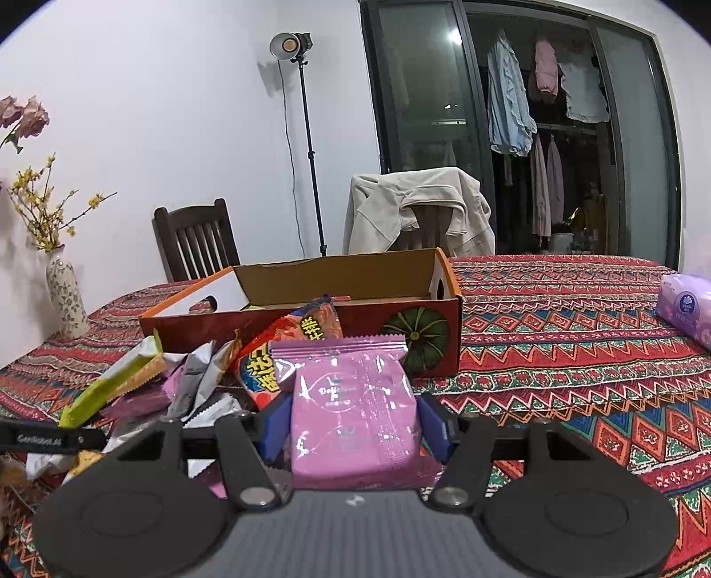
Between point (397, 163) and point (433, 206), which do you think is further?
point (397, 163)

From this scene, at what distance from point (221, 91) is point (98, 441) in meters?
1.55

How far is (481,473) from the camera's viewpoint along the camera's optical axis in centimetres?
6.3

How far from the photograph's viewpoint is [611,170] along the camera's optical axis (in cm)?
253.6

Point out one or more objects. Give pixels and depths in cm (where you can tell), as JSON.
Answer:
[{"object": "open cardboard box", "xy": [355, 319], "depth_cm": 26.2}, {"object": "red snack bag", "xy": [261, 362], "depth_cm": 23.5}, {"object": "beige jacket", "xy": [418, 209], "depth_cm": 118.0}, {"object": "pink snack packet", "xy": [353, 416], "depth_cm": 12.6}, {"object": "purple tissue pack", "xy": [687, 307]}]

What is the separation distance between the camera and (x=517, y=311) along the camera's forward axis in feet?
1.27

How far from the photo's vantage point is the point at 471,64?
59.64 inches

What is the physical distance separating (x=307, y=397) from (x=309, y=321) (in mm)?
125

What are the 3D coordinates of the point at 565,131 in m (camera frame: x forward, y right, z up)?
(2.425, 2.105, 1.905)

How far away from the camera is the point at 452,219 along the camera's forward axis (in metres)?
1.14

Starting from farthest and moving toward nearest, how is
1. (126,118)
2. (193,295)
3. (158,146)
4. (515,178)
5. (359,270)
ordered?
1. (515,178)
2. (158,146)
3. (126,118)
4. (359,270)
5. (193,295)

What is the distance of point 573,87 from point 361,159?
6.963 feet

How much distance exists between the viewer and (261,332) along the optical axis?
281mm

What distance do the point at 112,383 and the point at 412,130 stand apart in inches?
82.95

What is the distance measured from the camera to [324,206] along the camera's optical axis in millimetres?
1859

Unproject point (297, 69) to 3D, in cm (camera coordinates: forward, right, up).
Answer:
(153.3, -35.8, 150.8)

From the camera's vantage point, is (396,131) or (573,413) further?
(396,131)

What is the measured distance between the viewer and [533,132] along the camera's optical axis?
6.511ft
